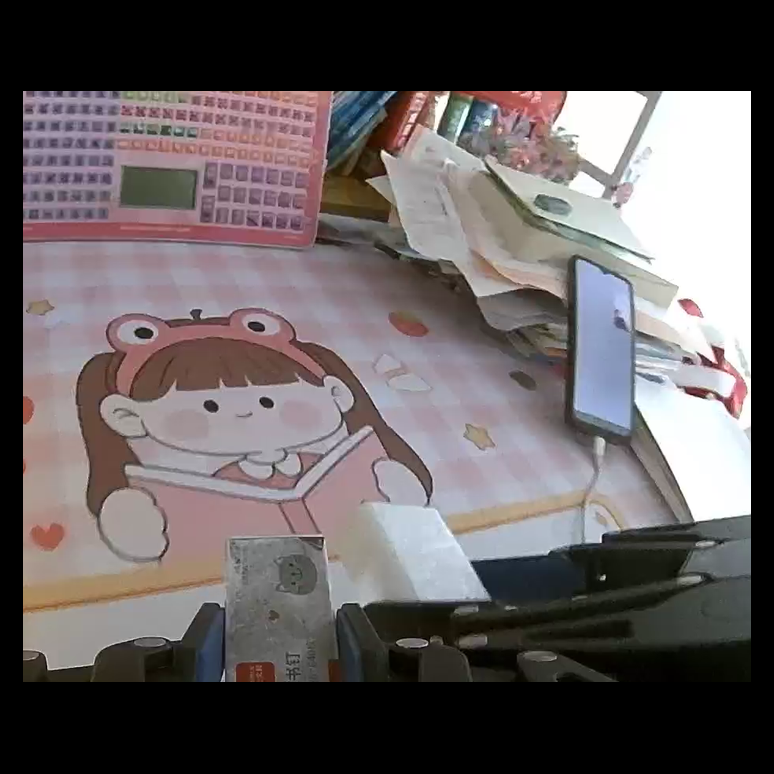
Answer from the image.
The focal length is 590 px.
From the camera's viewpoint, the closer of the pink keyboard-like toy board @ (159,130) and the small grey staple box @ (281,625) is the small grey staple box.
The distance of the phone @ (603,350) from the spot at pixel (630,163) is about 36.5 cm.
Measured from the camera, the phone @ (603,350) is 49.6 cm away.
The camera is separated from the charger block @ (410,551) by 20.6 cm.
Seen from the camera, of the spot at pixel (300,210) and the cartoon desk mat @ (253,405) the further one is the spot at pixel (300,210).
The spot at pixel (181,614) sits 23.5 cm from the camera.
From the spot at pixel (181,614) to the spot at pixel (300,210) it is 42.2 cm.
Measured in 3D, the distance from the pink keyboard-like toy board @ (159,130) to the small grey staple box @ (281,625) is 46.7 cm.
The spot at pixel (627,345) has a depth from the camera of 51.0 cm.
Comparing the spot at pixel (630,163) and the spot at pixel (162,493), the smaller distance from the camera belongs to the spot at pixel (162,493).
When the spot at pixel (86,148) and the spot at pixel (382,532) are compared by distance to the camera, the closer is the spot at pixel (382,532).
